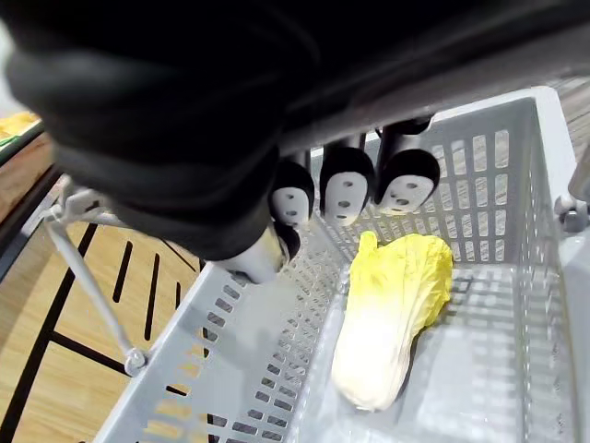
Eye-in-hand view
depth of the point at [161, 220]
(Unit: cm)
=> ~6.4 cm.
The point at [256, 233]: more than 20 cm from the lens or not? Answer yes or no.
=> No.
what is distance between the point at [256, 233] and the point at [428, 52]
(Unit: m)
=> ~0.055 m.
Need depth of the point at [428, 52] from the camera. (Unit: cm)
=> ~4.7 cm.
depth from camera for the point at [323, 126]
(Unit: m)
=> ~0.062 m.
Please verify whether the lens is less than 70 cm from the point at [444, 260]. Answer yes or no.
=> Yes.
